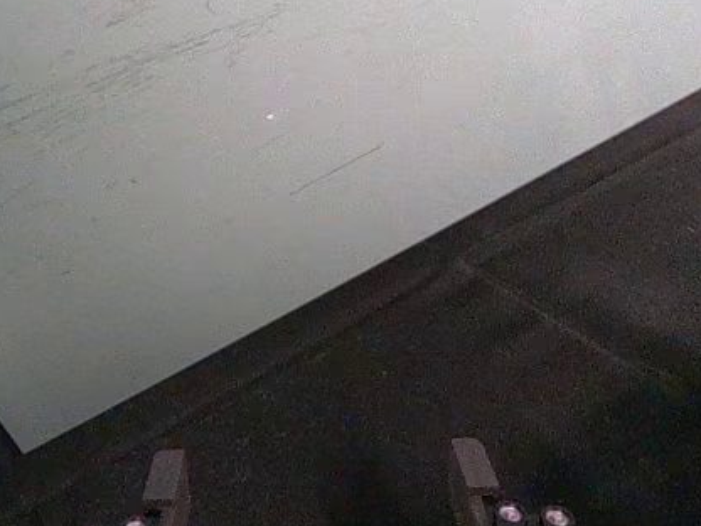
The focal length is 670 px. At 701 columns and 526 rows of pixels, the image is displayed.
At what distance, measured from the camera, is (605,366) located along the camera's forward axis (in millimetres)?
335

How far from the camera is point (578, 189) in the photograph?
44.6 cm

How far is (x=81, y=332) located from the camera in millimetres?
705

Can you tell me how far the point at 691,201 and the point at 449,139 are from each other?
422mm

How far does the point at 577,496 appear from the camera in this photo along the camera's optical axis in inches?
11.37

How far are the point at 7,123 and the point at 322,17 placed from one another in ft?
1.10

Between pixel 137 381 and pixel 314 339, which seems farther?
pixel 137 381

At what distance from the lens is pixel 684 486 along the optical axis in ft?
0.92

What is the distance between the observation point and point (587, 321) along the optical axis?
1.178 feet

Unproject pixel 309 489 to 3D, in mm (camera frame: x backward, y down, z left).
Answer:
(-326, 108, 20)

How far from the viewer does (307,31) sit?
68.1 cm

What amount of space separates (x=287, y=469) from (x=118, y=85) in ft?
1.45

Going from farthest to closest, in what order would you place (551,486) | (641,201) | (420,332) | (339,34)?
1. (339,34)
2. (641,201)
3. (420,332)
4. (551,486)

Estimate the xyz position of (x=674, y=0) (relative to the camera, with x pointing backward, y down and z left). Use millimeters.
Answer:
(-872, -342, -422)

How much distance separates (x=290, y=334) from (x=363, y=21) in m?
0.42

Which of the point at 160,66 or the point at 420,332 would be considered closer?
the point at 420,332

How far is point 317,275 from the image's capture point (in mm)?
800

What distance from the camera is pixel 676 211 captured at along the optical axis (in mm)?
405

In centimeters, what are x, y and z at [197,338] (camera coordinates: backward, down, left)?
(-76.5, 8.6, 17.7)

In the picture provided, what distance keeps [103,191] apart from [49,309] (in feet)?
0.46

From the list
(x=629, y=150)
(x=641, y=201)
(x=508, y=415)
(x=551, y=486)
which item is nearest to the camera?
(x=551, y=486)

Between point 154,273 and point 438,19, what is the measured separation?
16.79 inches

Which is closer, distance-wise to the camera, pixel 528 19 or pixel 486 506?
pixel 486 506
